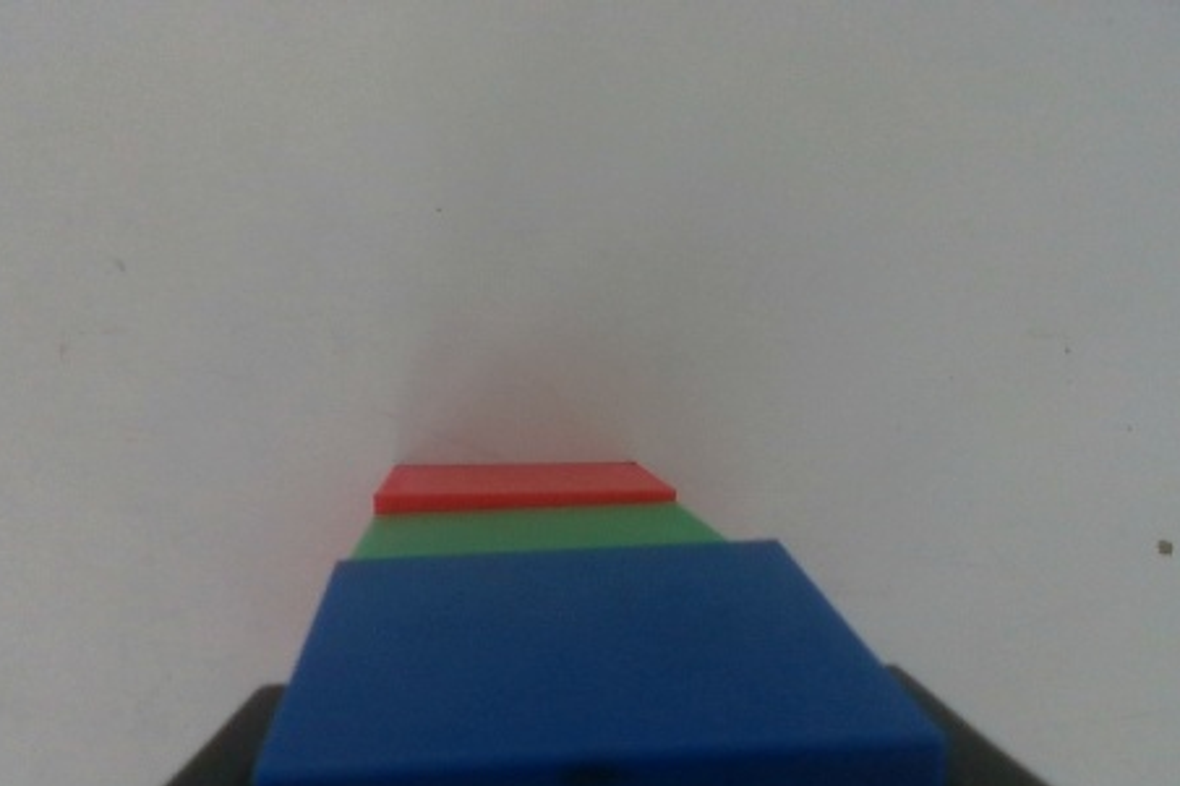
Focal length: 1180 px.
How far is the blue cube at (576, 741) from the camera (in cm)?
9.6
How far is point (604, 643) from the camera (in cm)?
11.2
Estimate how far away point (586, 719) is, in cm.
9.5
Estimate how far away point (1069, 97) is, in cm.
24.2
